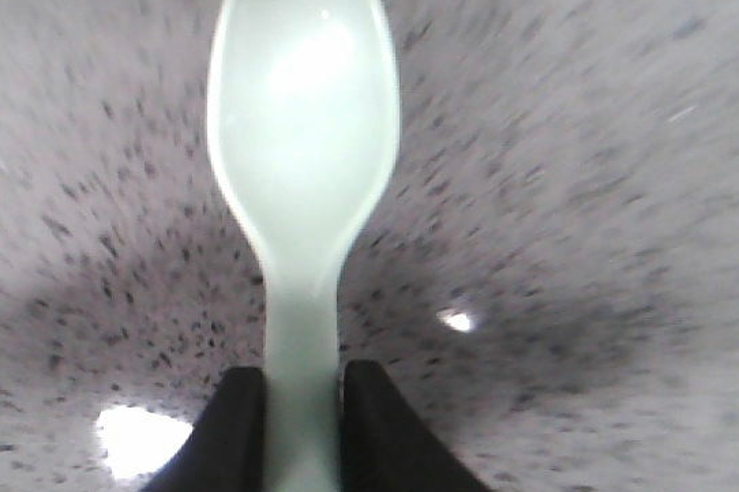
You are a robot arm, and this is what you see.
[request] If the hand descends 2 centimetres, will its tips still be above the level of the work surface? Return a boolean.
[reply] True.
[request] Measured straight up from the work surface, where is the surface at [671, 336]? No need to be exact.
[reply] It's 0 centimetres up.
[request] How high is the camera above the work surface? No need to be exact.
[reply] The camera is at 16 centimetres.
